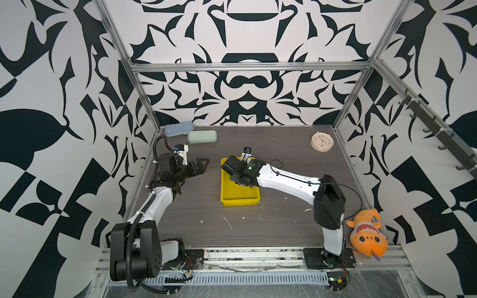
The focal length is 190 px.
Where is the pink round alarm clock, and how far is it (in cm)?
(321, 142), 112.2 cm
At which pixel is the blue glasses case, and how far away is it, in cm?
(183, 128), 118.3 cm
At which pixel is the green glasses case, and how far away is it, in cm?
(194, 137), 114.5 cm
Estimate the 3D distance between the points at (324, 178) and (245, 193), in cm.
49.4
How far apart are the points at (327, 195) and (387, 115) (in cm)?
59.2
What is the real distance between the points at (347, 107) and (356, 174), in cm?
40.1
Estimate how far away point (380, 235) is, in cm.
73.9
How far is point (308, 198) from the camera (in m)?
0.505
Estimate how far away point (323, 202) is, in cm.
46.5
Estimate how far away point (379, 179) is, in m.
0.900
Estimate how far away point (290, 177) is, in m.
0.543
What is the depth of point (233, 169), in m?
0.657
